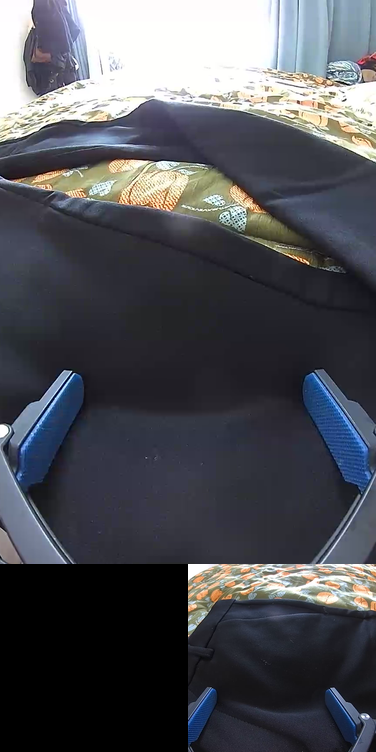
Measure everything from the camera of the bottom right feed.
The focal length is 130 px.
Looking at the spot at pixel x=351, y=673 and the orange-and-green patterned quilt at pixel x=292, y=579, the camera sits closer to the spot at pixel x=351, y=673.
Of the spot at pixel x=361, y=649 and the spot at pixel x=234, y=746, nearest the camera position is the spot at pixel x=234, y=746.
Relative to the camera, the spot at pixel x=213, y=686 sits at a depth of 10.7 centimeters.
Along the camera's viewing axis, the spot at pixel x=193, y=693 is 10.3 centimeters out.
